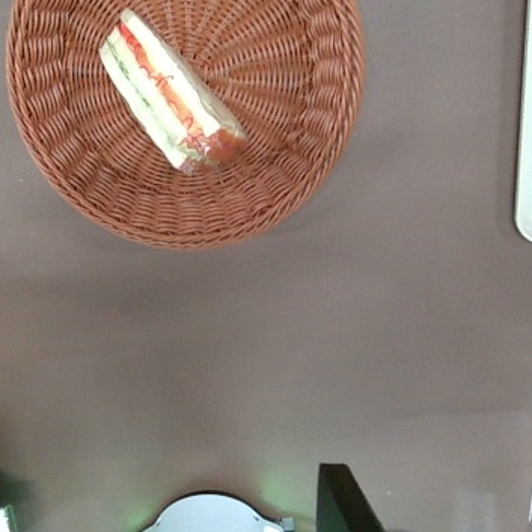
Q1. Suppose the left side of the image were blacked out. Would the sandwich be hidden?
A1. yes

Q2. Because of the sandwich, which side of the frame is the risky lane, right or left?
A2. left

